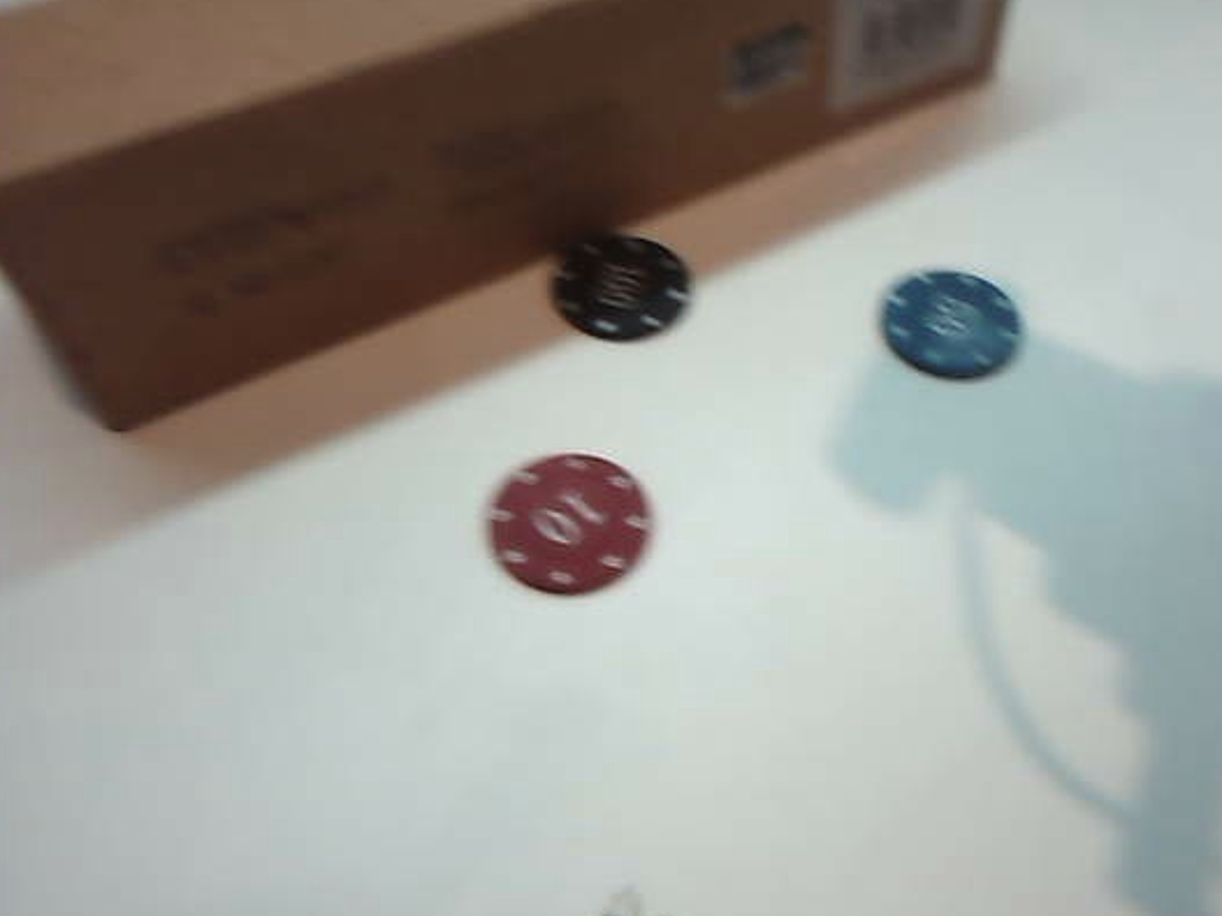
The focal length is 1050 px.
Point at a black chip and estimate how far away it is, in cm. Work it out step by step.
Location: (617, 284)
Endpoints: (555, 287), (689, 287)
Apparent size = 689 - 555 = 134 px
Physical size ≈ 3.7 cm
Depth = focal length × physical size / apparent size = 1050 × 3.7 / 134 = 29.0 cm
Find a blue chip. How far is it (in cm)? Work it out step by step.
Location: (954, 325)
Endpoints: (884, 324), (1019, 324)
Apparent size = 1019 - 884 = 135 px
Physical size ≈ 3.7 cm
Depth = focal length × physical size / apparent size = 1050 × 3.7 / 135 = 28.8 cm
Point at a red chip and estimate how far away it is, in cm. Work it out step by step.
Location: (566, 518)
Endpoints: (490, 524), (650, 524)
Apparent size = 650 - 490 = 160 px
Physical size ≈ 3.7 cm
Depth = focal length × physical size / apparent size = 1050 × 3.7 / 160 = 24.3 cm
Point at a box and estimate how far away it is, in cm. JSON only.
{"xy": [233, 175], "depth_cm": 22.9}
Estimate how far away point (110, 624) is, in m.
0.227
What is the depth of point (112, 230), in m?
0.222
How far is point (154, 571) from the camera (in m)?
0.235
